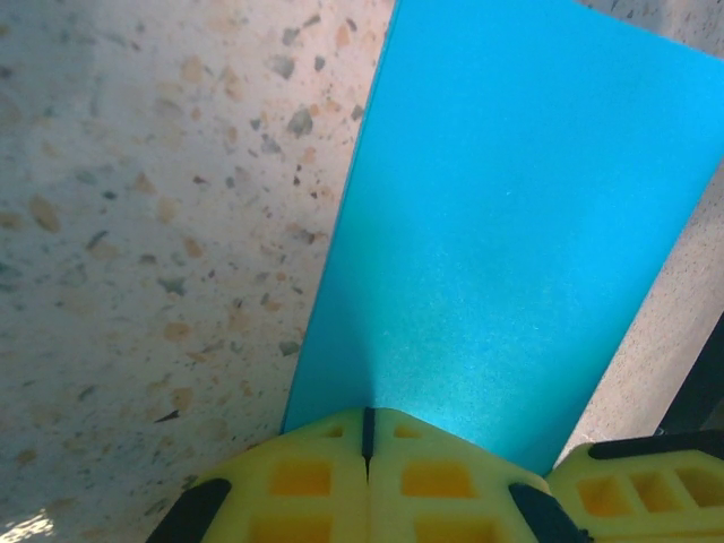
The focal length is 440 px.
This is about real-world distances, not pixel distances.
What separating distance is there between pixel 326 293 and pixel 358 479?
0.028 m

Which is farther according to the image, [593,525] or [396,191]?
[593,525]

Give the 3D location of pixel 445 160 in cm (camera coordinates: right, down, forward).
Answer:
(1.3, -1.8, 7.0)

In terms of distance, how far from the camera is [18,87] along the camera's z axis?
1.48 inches

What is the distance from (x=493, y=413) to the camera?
0.338 ft

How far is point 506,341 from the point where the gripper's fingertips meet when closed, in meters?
0.035

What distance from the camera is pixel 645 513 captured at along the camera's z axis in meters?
0.098

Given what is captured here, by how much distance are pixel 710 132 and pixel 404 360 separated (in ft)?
0.247

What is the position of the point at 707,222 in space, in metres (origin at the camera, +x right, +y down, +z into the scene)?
(0.188, -0.027, 0.237)

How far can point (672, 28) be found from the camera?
4.48 inches

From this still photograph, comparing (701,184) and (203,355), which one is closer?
(203,355)

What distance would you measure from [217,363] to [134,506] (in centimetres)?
2.5

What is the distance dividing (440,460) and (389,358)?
0.070 feet

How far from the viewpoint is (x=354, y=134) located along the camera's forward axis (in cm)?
6.2

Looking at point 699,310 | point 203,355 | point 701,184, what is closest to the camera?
point 203,355

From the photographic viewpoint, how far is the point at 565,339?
0.327 feet

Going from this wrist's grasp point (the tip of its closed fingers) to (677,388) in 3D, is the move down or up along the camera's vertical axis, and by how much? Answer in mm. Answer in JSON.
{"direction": "down", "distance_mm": 102}

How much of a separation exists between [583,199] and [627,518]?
0.240 ft

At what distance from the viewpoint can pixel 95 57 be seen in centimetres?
4.0

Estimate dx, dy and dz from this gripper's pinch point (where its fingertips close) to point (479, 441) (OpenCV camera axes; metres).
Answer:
(0.027, 0.007, 0.013)

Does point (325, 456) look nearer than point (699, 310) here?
Yes

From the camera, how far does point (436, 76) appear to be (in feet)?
0.208

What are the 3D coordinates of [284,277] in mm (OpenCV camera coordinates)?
(-11, 1, 65)

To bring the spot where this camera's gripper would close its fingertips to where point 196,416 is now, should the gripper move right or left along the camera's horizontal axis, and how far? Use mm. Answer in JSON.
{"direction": "left", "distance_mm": 26}

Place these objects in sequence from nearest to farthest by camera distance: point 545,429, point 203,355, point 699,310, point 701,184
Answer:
point 203,355 → point 701,184 → point 545,429 → point 699,310

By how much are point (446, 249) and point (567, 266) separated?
0.030m

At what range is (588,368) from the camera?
0.352 ft
